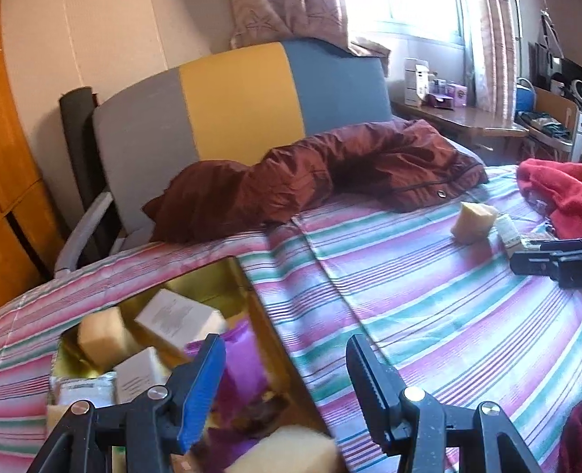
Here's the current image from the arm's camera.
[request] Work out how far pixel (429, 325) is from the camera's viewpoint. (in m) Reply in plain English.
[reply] The distance between the lens and pixel (429, 325) is 0.249 m.
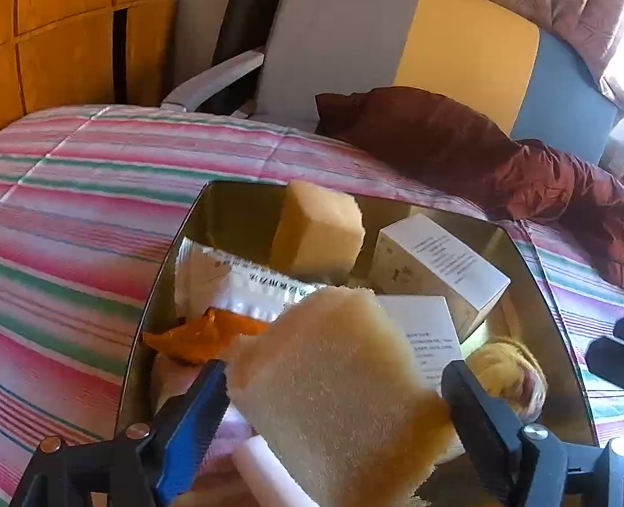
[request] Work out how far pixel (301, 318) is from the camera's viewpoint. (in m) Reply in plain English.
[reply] The distance between the lens and pixel (301, 318) is 0.112 m.
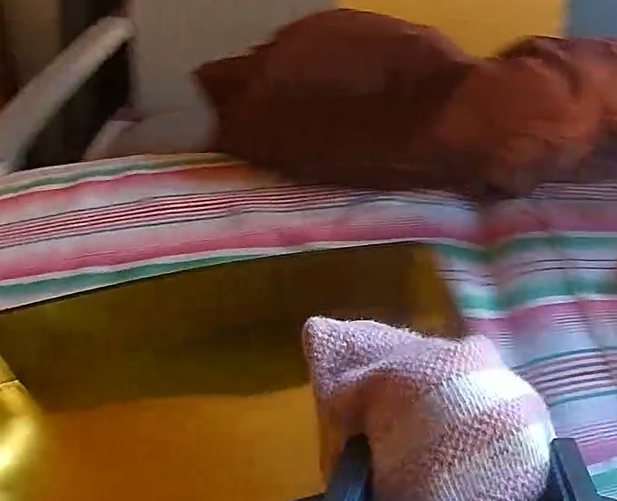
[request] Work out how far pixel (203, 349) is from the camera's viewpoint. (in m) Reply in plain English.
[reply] The distance between the lens and pixel (203, 349) is 0.310 m.
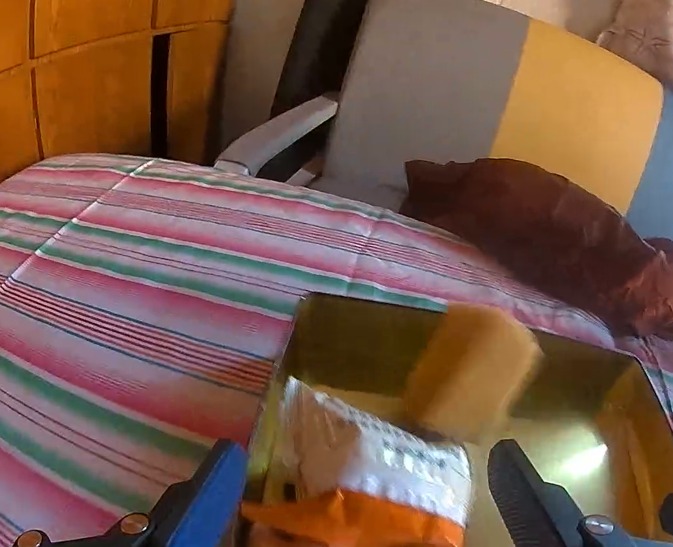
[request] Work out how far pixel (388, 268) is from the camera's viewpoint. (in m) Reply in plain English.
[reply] The distance between the lens and pixel (388, 268) is 0.360 m.
